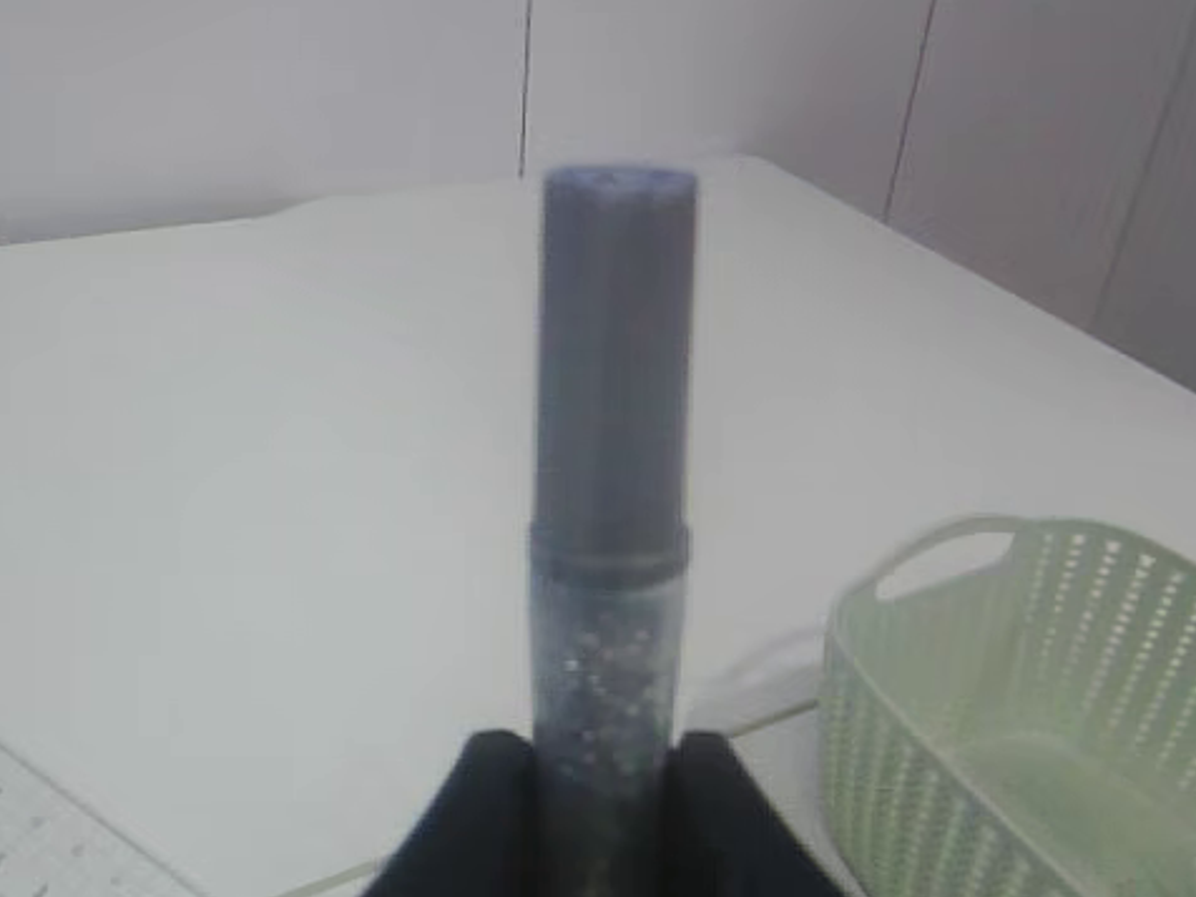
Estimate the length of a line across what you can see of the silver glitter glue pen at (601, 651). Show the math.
True size ≈ 1.3 cm
Edge pixels: (531, 650), (679, 654)
Size in pixels = √((679 - 531)² + (654 - 650)²) = 148 px
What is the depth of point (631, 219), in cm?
9.2
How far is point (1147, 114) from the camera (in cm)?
127.5
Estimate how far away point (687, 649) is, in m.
0.529
